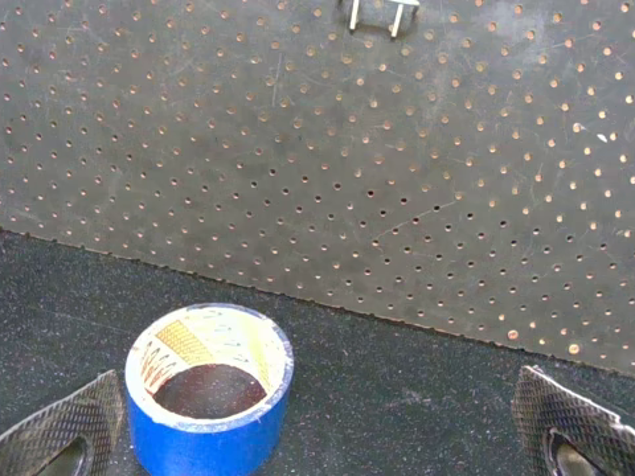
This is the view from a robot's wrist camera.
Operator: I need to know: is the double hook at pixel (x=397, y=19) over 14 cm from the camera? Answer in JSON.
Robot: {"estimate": true}
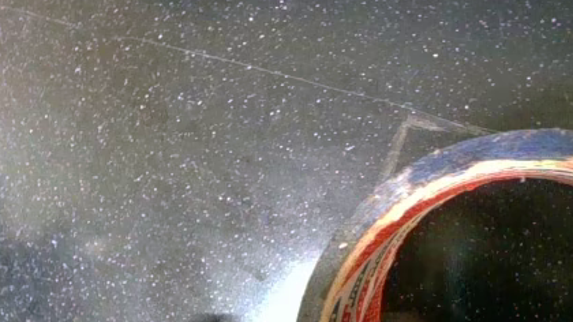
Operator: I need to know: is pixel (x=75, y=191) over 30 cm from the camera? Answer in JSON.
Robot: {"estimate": false}
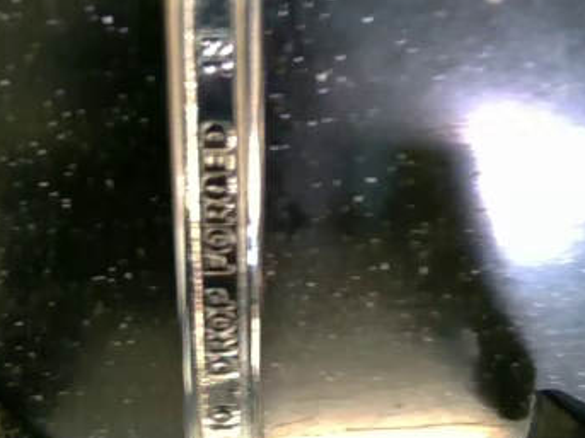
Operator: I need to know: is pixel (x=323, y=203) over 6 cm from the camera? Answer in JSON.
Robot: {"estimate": true}
